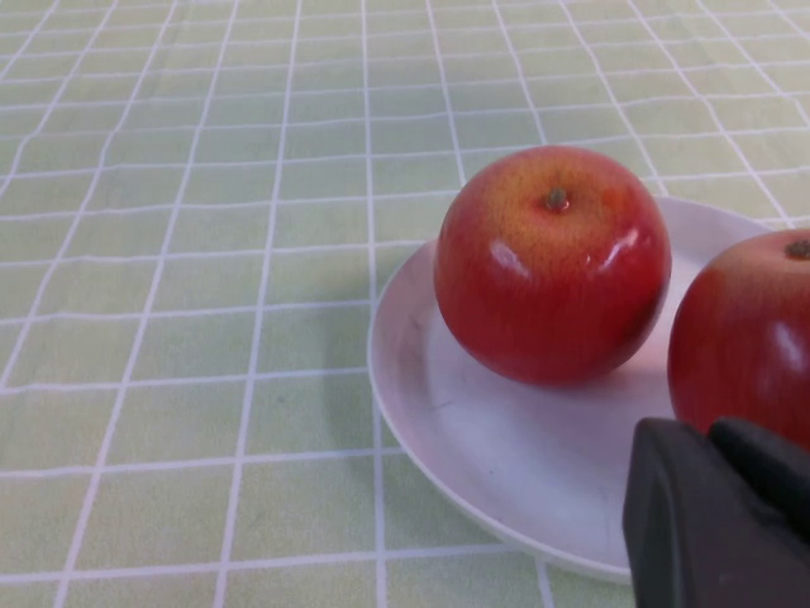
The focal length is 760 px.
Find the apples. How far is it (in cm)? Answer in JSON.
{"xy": [553, 264], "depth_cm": 23.2}
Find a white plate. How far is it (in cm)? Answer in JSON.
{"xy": [505, 469], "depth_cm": 25.6}
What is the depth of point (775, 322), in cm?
20.1
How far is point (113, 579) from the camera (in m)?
0.237
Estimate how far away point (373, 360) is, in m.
0.274
